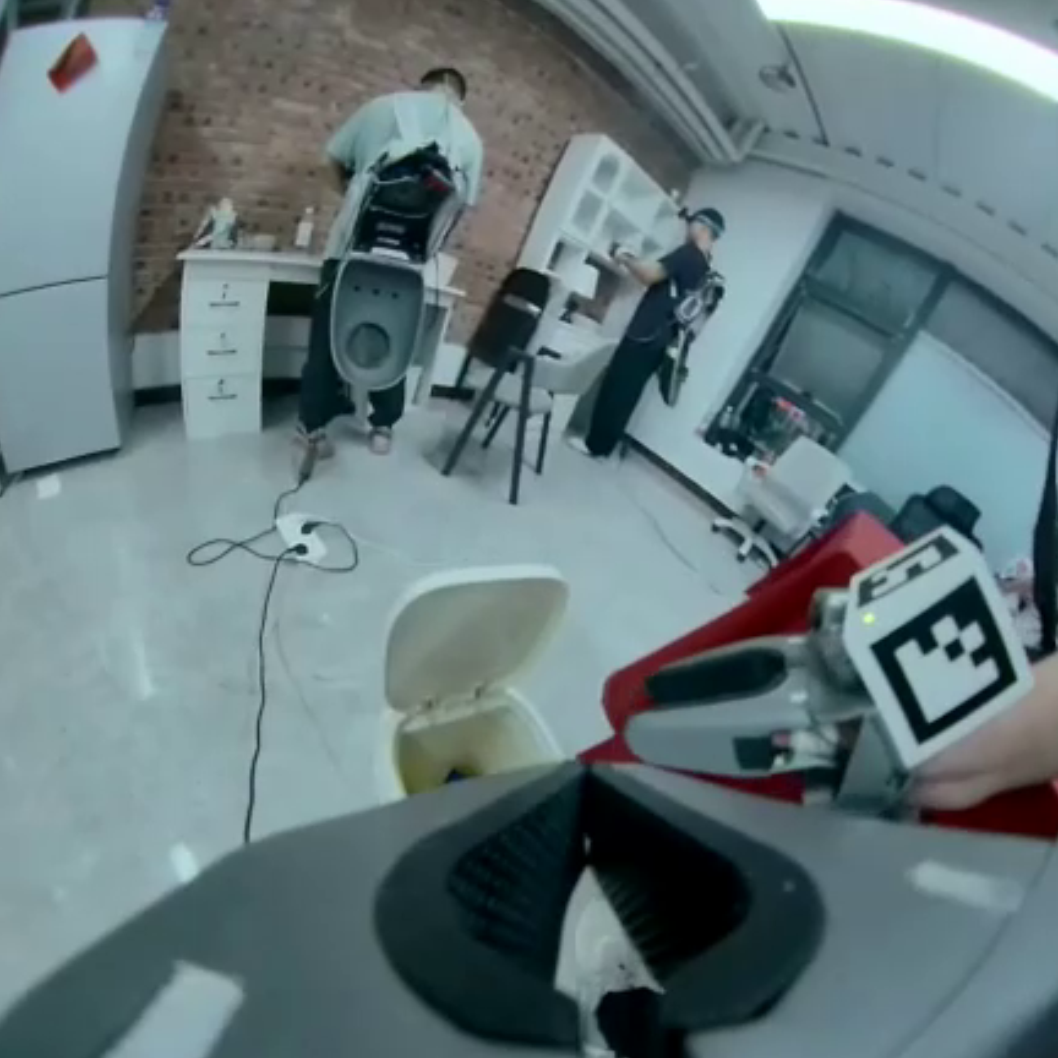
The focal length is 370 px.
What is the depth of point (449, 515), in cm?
138.7
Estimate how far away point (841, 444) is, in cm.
241.3
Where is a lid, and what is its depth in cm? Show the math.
Pixel: (468, 625)
Edges: (386, 652), (565, 601)
Span in the image = √((565 − 386)² + (652 − 601)²) = 186 px
Real span ≈ 18.0 cm
Distance from the camera = focal length × real span / span in the image = 370 × 18.0 / 186 = 35.8 cm
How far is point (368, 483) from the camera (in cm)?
131.7
